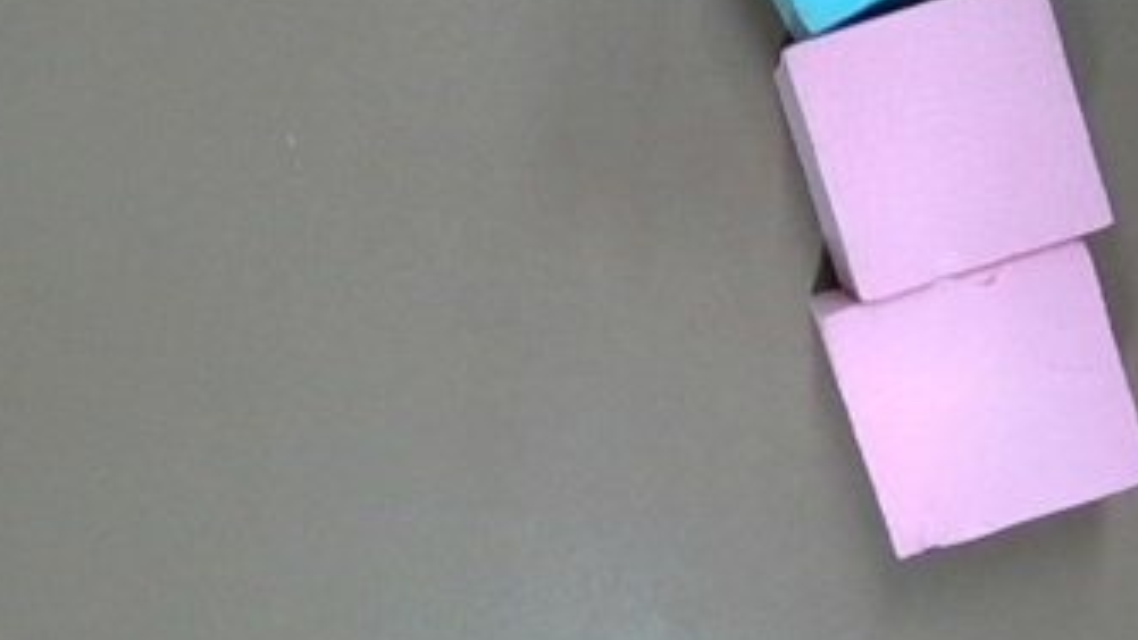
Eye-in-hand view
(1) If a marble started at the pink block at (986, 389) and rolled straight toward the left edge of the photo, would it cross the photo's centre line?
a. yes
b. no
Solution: a.
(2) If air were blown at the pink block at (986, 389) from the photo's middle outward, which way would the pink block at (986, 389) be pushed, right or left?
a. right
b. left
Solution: a.
